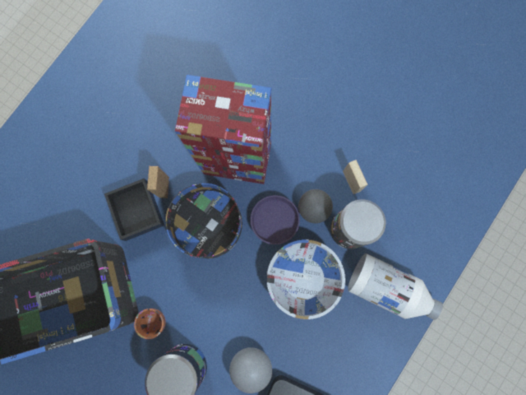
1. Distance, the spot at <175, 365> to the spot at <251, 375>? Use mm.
115 mm.
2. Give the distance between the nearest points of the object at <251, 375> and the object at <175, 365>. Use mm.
39 mm.
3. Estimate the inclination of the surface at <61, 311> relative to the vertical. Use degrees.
90°.
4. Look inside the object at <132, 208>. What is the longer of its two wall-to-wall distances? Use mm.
74 mm.
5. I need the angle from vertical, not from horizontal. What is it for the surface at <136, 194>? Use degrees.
89°.
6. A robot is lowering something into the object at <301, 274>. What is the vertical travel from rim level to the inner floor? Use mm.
49 mm.
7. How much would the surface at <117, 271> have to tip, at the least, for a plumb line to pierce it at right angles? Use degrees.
90°.
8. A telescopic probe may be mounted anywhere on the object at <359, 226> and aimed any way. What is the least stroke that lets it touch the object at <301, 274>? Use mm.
21 mm.
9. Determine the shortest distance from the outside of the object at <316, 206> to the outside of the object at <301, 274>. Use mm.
36 mm.
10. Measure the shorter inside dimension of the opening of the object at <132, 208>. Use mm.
62 mm.
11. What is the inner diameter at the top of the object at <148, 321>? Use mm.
41 mm.
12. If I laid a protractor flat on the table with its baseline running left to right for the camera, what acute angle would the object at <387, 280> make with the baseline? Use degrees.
26°.
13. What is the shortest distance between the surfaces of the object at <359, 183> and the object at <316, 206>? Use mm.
44 mm.
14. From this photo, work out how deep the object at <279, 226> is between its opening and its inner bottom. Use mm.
18 mm.
